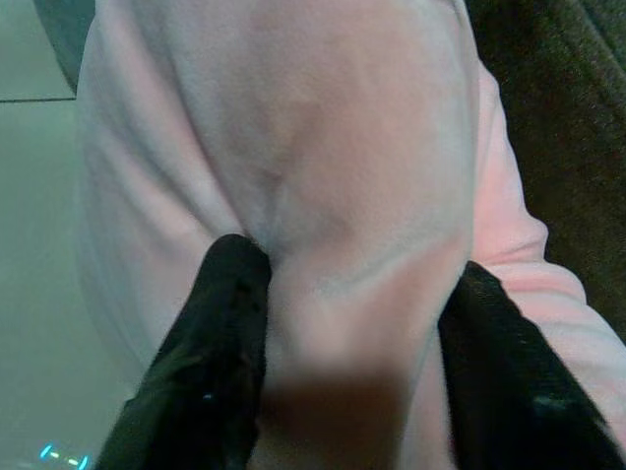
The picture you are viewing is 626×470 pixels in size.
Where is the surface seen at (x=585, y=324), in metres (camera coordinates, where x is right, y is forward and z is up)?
(0.078, 0.115, -0.026)

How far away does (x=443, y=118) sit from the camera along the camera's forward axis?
0.068 metres

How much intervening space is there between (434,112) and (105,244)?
0.376 ft

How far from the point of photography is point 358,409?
67 millimetres

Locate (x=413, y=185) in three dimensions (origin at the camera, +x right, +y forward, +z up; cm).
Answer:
(1.6, 6.5, 0.8)

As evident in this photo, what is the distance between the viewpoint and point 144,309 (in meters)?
0.118

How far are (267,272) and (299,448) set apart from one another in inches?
1.28

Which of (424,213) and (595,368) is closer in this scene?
(424,213)

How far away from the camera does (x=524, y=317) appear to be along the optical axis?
2.80 inches

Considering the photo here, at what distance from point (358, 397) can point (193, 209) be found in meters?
0.061

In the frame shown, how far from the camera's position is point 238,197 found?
3.56 inches

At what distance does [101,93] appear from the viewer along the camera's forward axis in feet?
0.385

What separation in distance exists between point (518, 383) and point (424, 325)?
16 millimetres

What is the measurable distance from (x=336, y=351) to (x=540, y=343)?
34mm

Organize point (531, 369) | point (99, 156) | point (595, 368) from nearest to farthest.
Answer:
point (531, 369)
point (595, 368)
point (99, 156)

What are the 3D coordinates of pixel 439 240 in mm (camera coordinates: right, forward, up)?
(21, 68, -1)

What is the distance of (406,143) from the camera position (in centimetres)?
6.6

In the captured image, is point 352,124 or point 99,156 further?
point 99,156

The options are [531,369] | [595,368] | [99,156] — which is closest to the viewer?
[531,369]

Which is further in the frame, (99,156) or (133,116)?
(99,156)

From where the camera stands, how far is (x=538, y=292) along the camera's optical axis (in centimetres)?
11.6

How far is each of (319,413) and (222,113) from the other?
59mm

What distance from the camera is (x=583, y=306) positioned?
12.3cm
